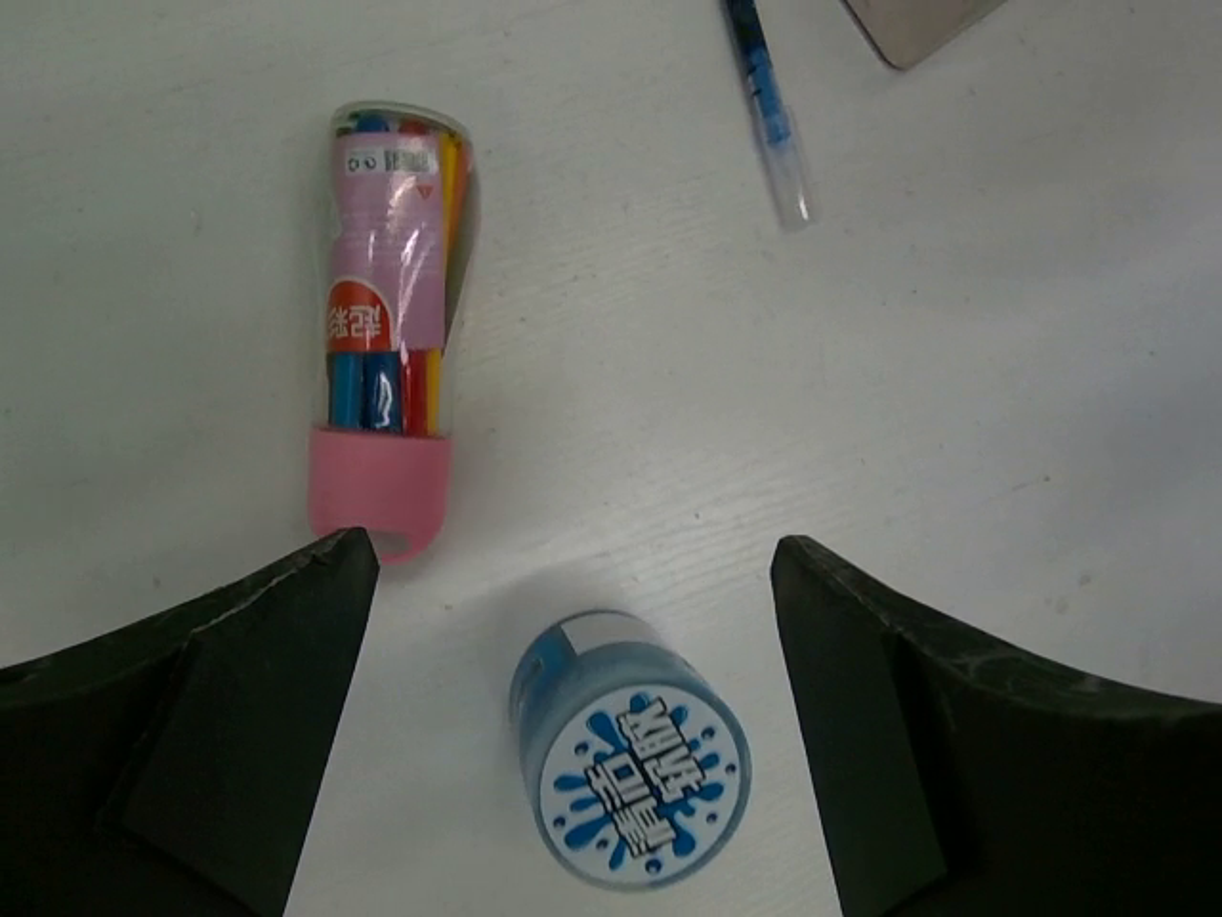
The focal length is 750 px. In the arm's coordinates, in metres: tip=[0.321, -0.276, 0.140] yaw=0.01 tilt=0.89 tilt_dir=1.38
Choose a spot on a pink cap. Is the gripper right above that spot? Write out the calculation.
Pink cap: pixel (379, 486)
Where the gripper would land: (504, 507)
Gap right in the image ≈ -0.041 m
Gap up in the image ≈ 0.009 m
Image right, in the arm's axes = (cos(yaw), sin(yaw)) = (cos(0.01), sin(0.01)) = (1.000, 0.010)
Image up, in the arm's axes = (-sin(yaw), cos(yaw)) = (-0.010, 1.000)
Move = gap right · image right + gap up · image up = -0.041 · (1.000, 0.010) + 0.009 · (-0.010, 1.000) = (-0.041, 0.009) m
New position = tip + move = (0.321, -0.276) + (-0.041, 0.009) = (0.280, -0.267) m
Distance to move = √((-0.041)² + 0.009²) = 0.042 m
Lined up (within 0.02 m)? 0.042 ≥ 0.02, so no
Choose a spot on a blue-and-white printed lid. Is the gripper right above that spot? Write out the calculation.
Blue-and-white printed lid: pixel (632, 757)
Where the gripper would land: (504, 507)
Gap right in the image ≈ 0.028 m
Gap up in the image ≈ -0.065 m
Image right, in the arm's axes = (cos(yaw), sin(yaw)) = (cos(0.01), sin(0.01)) = (1.000, 0.010)
Image up, in the arm's axes = (-sin(yaw), cos(yaw)) = (-0.010, 1.000)
Move = gap right · image right + gap up · image up = 0.028 · (1.000, 0.010) + (-0.065) · (-0.010, 1.000) = (0.029, -0.065) m
New position = tip + move = (0.321, -0.276) + (0.029, -0.065) = (0.350, -0.341) m
Distance to move = √(0.029² + (-0.065)²) = 0.071 m
Lined up (within 0.02 m)? 0.071 ≥ 0.02, so no
